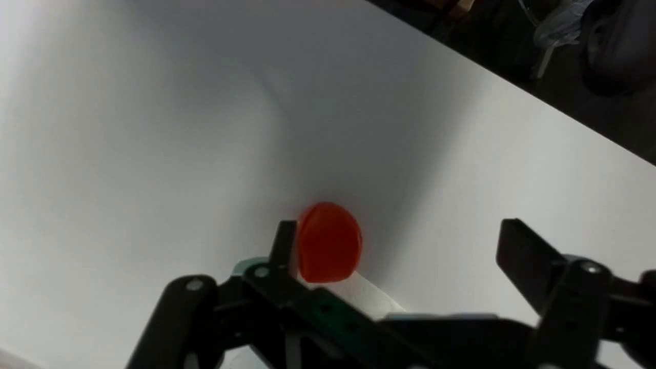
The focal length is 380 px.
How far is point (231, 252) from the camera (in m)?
0.296
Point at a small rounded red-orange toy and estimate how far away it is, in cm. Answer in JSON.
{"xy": [329, 236], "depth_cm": 26.7}
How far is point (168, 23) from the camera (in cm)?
26.8
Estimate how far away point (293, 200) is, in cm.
29.6
